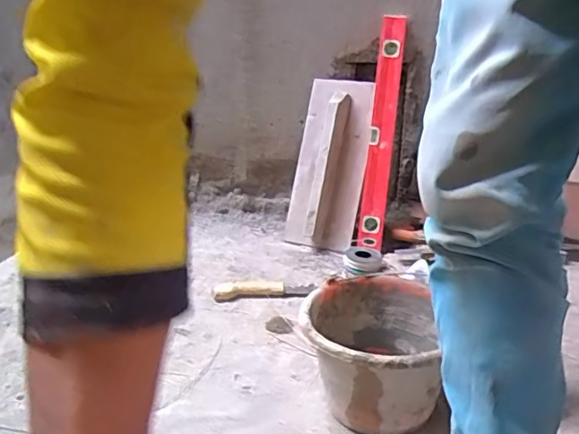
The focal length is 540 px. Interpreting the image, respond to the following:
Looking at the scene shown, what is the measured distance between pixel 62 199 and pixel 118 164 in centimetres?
2.9

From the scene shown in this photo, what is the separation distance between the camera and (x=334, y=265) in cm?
127.3

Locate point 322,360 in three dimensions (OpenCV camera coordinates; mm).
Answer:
(45, 197, 741)

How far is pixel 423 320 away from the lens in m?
0.845

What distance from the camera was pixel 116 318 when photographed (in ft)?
0.794

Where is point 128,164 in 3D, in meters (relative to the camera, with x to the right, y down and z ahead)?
(-0.075, -0.025, 0.253)

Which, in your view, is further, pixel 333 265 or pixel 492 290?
pixel 333 265

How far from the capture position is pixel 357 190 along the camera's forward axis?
1335mm

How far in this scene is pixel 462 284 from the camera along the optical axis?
0.461m

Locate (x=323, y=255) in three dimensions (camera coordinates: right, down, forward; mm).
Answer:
(81, 92, 1314)

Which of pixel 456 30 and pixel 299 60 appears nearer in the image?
pixel 456 30

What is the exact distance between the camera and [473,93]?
406 millimetres

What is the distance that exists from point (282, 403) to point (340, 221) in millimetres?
599

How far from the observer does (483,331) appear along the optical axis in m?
0.464

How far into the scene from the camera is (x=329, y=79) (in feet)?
4.494

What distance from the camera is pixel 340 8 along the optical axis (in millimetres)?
1233

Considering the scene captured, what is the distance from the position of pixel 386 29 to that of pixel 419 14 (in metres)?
0.083

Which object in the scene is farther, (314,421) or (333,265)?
(333,265)

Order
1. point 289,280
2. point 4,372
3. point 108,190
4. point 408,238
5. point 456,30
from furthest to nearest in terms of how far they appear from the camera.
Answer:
point 408,238, point 289,280, point 4,372, point 456,30, point 108,190

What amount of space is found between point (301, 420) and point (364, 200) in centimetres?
64.0

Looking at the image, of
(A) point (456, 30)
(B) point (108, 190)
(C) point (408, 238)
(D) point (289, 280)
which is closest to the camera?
(B) point (108, 190)

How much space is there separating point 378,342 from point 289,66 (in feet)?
2.425

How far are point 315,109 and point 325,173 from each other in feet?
0.585
